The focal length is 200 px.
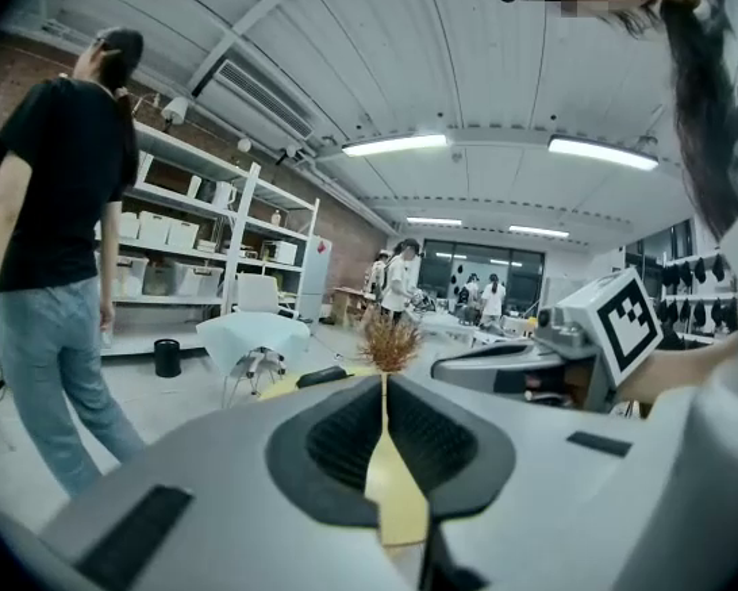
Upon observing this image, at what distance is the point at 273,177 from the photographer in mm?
2494

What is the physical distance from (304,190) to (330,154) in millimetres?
809

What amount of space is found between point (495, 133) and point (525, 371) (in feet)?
8.091

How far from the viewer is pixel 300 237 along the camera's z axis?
247.7 centimetres

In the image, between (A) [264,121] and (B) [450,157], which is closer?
(A) [264,121]

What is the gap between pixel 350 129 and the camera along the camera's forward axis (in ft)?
6.852

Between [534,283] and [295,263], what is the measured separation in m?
4.870

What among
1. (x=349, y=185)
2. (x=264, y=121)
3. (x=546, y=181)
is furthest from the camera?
(x=349, y=185)

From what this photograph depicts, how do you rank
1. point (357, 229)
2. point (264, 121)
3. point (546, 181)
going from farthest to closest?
point (357, 229) > point (546, 181) > point (264, 121)

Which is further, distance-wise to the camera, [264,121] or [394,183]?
[394,183]

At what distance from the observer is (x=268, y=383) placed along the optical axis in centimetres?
163.9

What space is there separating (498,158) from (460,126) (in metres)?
0.754

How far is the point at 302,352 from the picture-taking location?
1.222 m

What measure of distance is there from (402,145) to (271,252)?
1.937m

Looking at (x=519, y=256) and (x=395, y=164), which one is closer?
(x=395, y=164)

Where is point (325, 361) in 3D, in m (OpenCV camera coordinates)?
(-0.521, 0.788, 2.372)

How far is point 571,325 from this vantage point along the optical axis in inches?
5.00

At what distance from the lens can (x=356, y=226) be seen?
444.9 centimetres

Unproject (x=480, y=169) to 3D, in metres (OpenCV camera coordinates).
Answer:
(1.582, -1.777, 2.329)

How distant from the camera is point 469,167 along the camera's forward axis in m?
2.336

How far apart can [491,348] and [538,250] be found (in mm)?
5202

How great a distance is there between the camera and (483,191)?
9.479 ft

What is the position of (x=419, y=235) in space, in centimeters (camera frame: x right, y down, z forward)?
(121.8, -143.0, 465.9)
